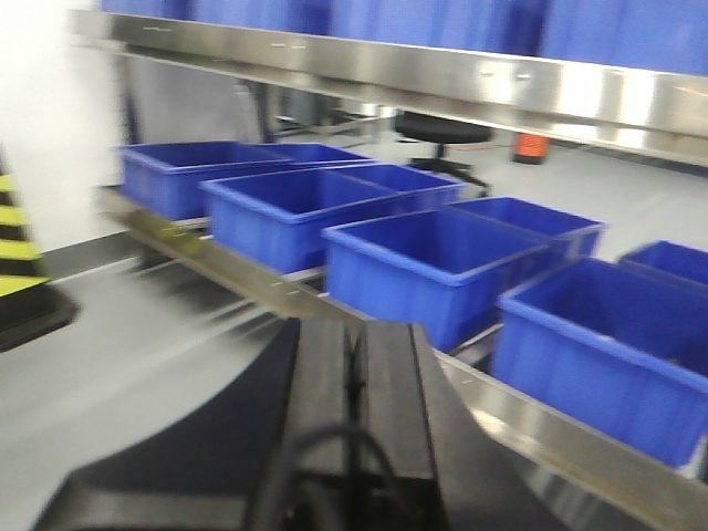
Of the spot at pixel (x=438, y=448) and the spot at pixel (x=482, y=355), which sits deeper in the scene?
The spot at pixel (x=482, y=355).
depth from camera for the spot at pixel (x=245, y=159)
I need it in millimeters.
Approximately 2027 millimeters.
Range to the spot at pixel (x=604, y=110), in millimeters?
Approximately 726 millimeters.
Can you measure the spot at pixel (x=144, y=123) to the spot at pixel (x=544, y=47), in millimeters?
Approximately 1644 millimeters.
